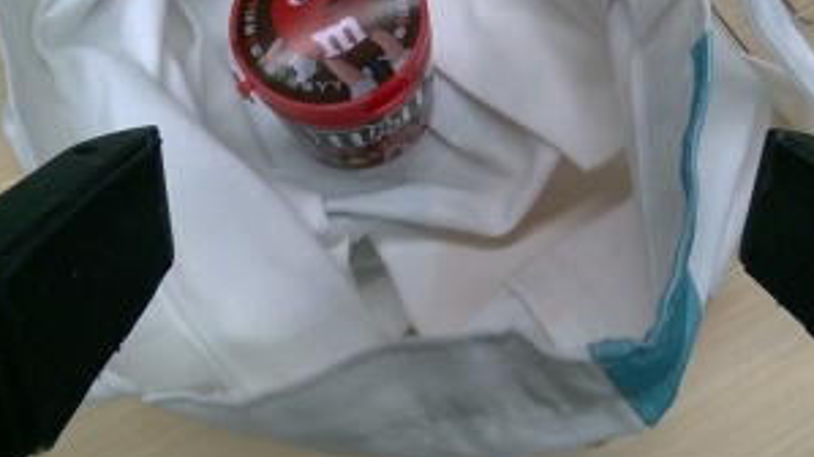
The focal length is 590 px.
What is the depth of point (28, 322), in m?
0.060
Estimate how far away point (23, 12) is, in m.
0.200
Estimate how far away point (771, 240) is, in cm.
8.7
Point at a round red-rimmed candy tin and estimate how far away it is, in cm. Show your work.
Pixel: (330, 14)
Opposite edges: (235, 50), (428, 50)
Apparent span = 428 - 235 = 193 px
Actual span: about 6.1 cm
Distance = focal length * actual span / apparent span = 590 * 6.1 / 193 = 18.6 cm
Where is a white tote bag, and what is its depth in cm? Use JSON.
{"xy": [431, 308], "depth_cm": 20.7}
